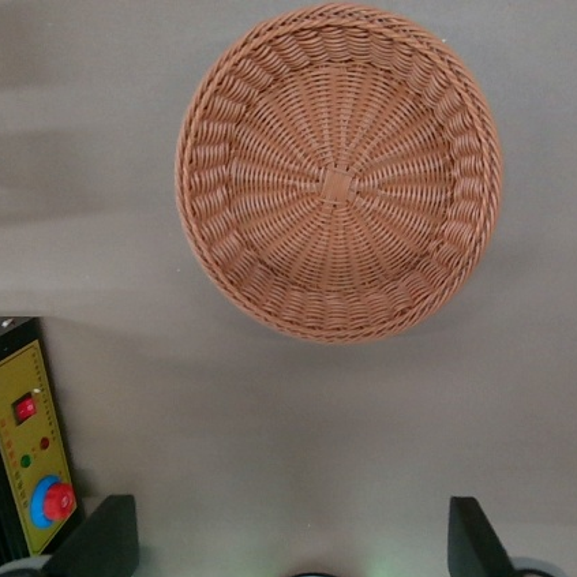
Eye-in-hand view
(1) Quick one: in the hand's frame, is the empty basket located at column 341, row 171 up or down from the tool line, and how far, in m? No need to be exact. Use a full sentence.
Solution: The gripper's vertical error to the empty basket located at column 341, row 171, expressed in its own frame, is 0.15 meters up.
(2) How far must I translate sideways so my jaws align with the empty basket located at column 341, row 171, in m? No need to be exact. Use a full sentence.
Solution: Taken left-right from the claw, the empty basket located at column 341, row 171 is located 0.02 meters right.
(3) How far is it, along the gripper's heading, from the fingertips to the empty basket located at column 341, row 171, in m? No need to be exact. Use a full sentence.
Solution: Ignoring sideways offset, the empty basket located at column 341, row 171 is ahead of the fingertips along the approach axis by 0.38 meters.
